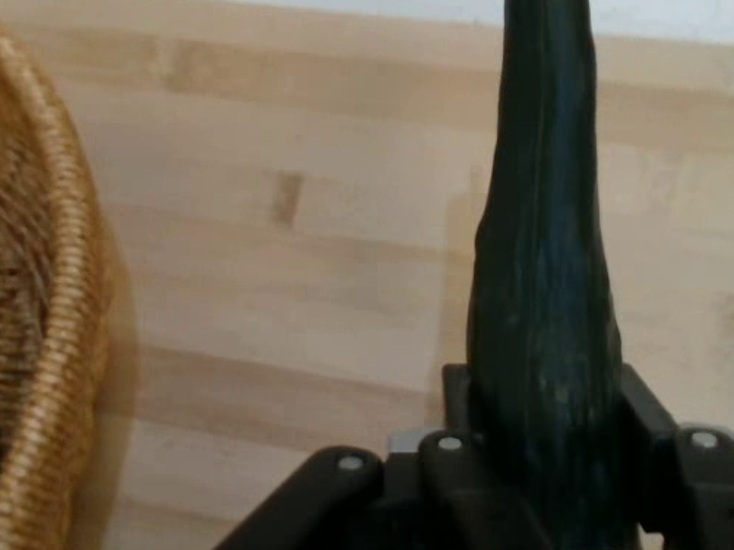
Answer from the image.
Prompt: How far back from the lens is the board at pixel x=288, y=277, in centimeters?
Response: 29.8 cm

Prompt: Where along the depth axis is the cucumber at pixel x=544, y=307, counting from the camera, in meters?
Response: 0.165 m

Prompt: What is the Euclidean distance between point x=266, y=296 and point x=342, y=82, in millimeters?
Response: 88 mm

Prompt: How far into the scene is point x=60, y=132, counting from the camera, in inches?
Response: 9.4 in

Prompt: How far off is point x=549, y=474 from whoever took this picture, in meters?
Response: 0.154 m

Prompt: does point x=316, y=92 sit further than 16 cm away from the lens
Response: Yes

